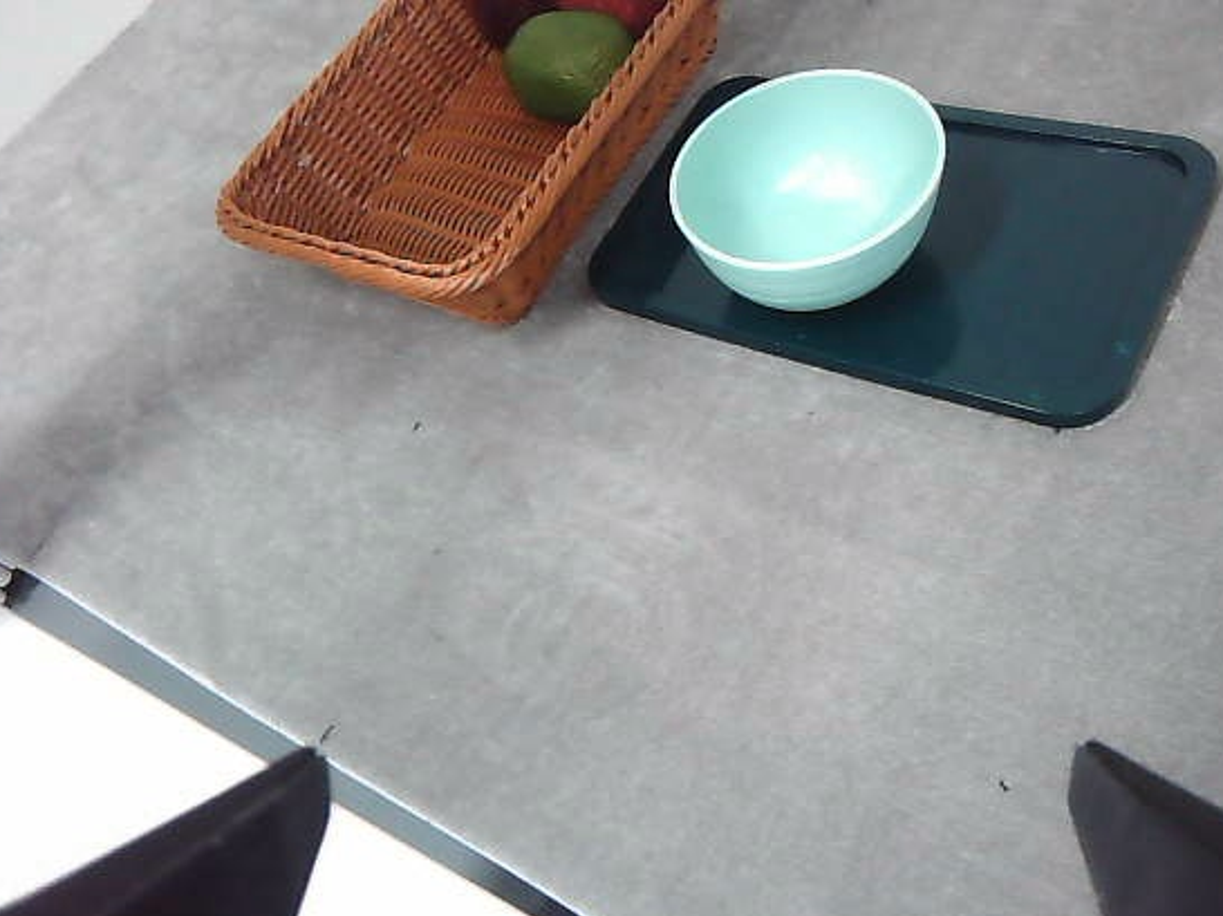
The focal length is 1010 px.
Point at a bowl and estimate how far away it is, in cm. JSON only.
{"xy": [807, 180], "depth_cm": 48.9}
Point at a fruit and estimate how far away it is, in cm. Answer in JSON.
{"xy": [563, 57], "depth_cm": 52.0}
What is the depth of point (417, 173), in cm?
58.1
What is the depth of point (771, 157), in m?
0.483
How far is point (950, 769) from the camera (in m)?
0.357
